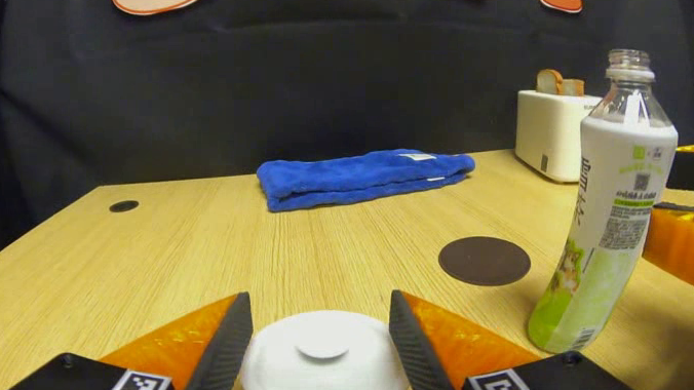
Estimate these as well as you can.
What's the camera-distance offset of the dark round coaster at (484,261) beyond the white teacup lid at (323,373), in mm?
approximately 218 mm
What depth would a depth sensor at the camera report for the blue towel at (365,178), in mm?
approximately 538 mm
which one closer to camera, the spot at pixel (477,94) or the spot at pixel (511,290)?
the spot at pixel (511,290)
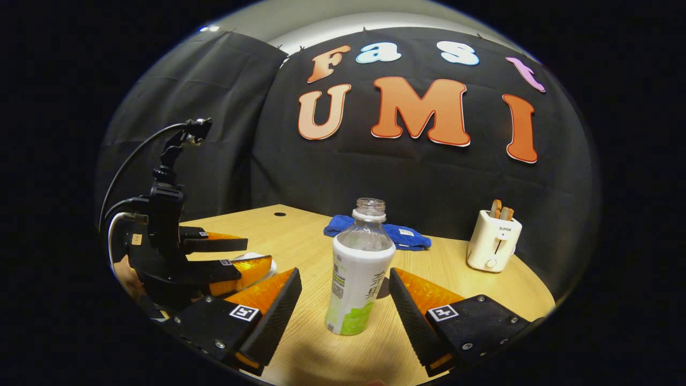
What's the camera-distance offset of the spot at pixel (395,162) beyond the wooden table at (455,268), in mm?
approximately 204 mm
What depth would a depth sensor at the camera report for the spot at pixel (465,168), in mm?
approximately 431 mm
which one closer to camera, the spot at pixel (348,147) or the spot at pixel (469,186)?
the spot at pixel (469,186)
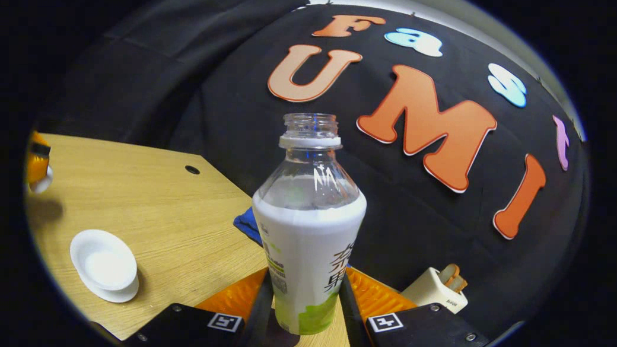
What's the camera-distance offset of the spot at pixel (206,158) beyond the spot at pixel (289,187), in mm?
approximately 561 mm
What depth would a depth sensor at the camera report for the spot at pixel (220,280), in mm?
approximately 222 mm
which one closer to camera, the spot at pixel (400,251) or the spot at pixel (309,309)?
the spot at pixel (309,309)
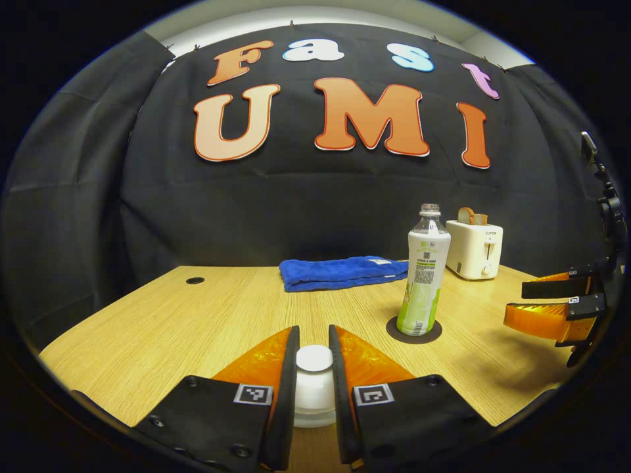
What's the camera-distance offset of the coaster at (393,332) beyond the bottle at (426,276), in mm?
approximately 46 mm
What depth would a depth sensor at the camera report for the spot at pixel (300,227), in mm?
approximately 662 mm
which one closer to camera, the spot at pixel (269,140) or the white teacup lid at (314,368)?
the white teacup lid at (314,368)
